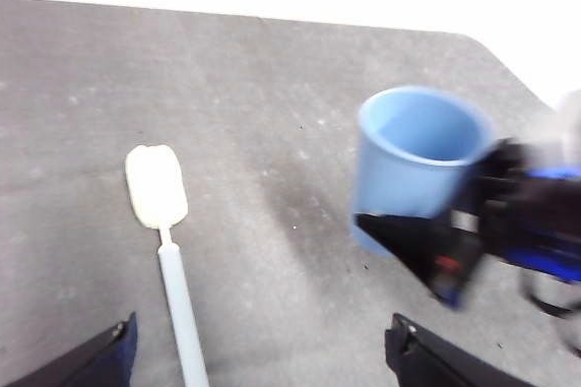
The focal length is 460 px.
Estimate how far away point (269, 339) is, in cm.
42.8
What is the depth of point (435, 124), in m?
0.348
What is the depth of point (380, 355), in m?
0.452
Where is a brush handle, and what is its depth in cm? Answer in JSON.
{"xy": [196, 379], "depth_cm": 37.0}
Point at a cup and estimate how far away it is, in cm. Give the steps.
Position in the image: (424, 139)
Opposite edges: (419, 215), (429, 88)
Apparent size = √((429 − 419)² + (215 − 88)²) = 127 px
Physical size ≈ 9.6 cm
Distance from the camera = focal length × physical size / apparent size = 460 × 9.6 / 127 = 34.8 cm
